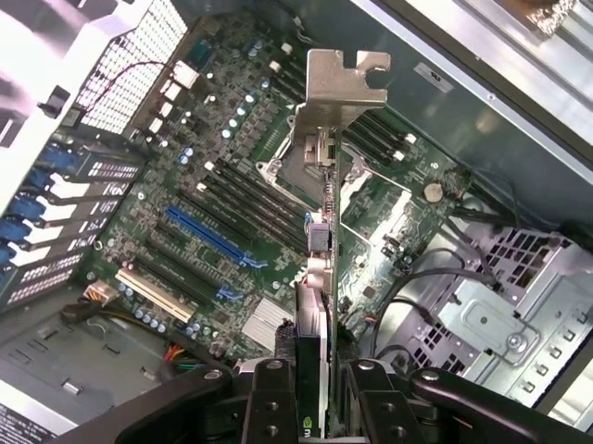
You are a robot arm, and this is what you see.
i need the depth for the bracket at pixel (340, 91)
Answer in millimeters.
107 mm or so.
Range to the gpu at pixel (317, 288), in millimeters?
Its depth is about 153 mm.
From where this photo was taken, how far away is the drive cage at pixel (505, 315), in millimeters?
Estimated at 308 mm.
As seen in the photo, which lies farther from the camera: point (388, 360) or point (68, 304)?
It's point (388, 360).
